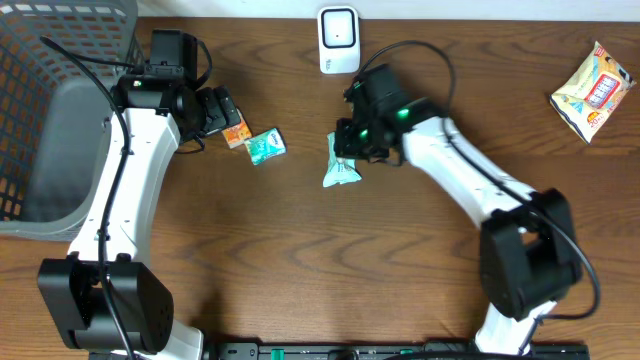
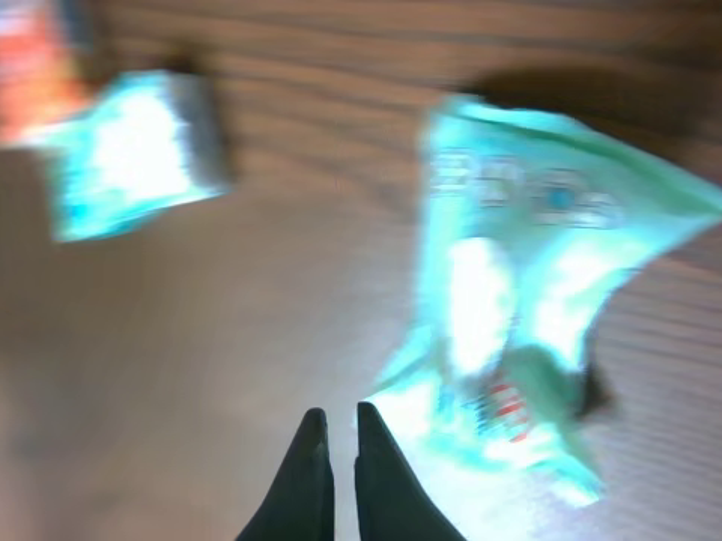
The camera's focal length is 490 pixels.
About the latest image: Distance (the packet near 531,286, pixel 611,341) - 0.042 m
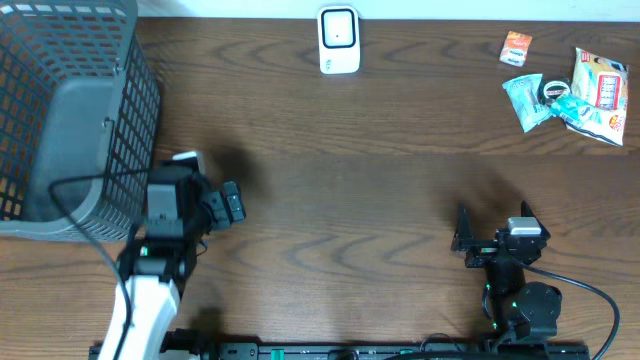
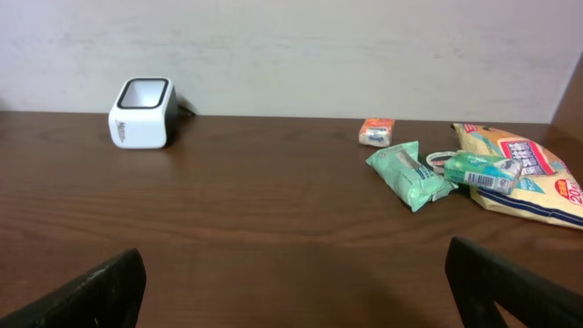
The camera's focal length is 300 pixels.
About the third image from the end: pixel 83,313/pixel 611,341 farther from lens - Pixel 83,313
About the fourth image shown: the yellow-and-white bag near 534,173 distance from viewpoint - 0.376 m
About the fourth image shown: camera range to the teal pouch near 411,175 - 0.376 m
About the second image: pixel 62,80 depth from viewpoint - 0.206 m
